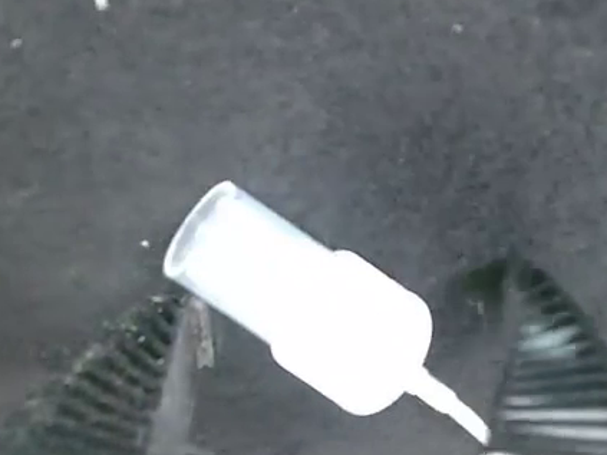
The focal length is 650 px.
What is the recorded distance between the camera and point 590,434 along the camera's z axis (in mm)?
88

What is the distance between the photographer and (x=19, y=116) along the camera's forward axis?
0.328 feet

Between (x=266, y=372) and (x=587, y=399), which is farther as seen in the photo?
(x=266, y=372)

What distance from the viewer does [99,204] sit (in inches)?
4.36

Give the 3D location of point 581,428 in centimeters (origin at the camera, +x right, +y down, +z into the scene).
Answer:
(3.6, 2.6, 8.9)

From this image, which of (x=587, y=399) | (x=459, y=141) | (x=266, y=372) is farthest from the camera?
(x=266, y=372)

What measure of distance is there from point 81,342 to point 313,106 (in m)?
0.066

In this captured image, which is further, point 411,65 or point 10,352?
point 10,352

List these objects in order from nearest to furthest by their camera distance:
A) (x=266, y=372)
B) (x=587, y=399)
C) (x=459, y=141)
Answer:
(x=587, y=399) → (x=459, y=141) → (x=266, y=372)

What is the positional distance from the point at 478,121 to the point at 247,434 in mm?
86

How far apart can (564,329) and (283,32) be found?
6.3 cm

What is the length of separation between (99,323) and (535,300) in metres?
0.079

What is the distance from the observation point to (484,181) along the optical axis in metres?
0.120

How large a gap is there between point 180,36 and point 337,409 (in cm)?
9.1

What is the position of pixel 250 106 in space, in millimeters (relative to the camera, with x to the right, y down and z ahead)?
(-9, -20, 105)

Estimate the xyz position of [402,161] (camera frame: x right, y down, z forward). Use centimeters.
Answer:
(1.7, -1.2, 11.5)

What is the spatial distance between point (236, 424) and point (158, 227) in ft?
0.180

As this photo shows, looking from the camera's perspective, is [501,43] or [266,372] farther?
[266,372]

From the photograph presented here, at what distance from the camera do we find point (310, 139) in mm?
110

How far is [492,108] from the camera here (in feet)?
0.365

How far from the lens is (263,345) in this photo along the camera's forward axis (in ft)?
0.438

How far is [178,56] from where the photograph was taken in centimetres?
9.8

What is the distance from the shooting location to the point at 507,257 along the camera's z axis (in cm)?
13.1
